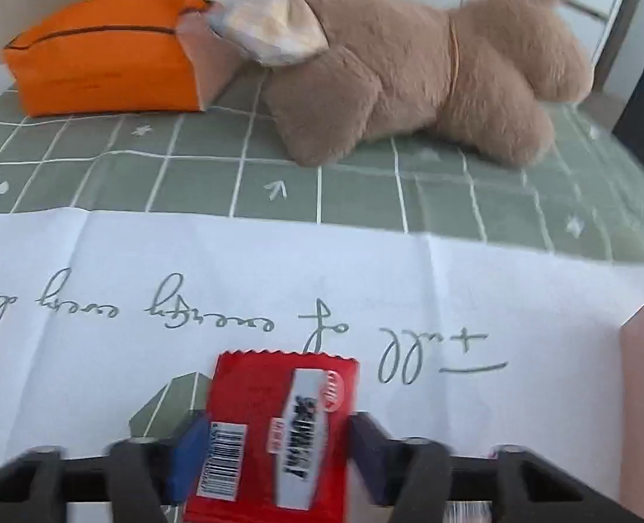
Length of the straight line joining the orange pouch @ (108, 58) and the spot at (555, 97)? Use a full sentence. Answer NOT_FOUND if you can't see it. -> The distance separating the orange pouch @ (108, 58) and the spot at (555, 97) is roughly 30.1 centimetres.
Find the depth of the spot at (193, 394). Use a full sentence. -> The estimated depth of the spot at (193, 394) from the camera is 16.9 centimetres.
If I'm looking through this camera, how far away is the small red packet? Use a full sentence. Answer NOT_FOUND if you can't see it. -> By my estimate, the small red packet is 14.8 centimetres from the camera.
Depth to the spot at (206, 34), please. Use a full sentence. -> In this image, the depth of the spot at (206, 34) is roughly 26.3 centimetres.
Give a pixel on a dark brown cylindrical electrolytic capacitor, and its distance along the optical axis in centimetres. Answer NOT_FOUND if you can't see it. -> NOT_FOUND
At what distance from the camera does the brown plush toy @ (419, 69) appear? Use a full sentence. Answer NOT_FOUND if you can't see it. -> Measured from the camera, the brown plush toy @ (419, 69) is 23.0 centimetres away.
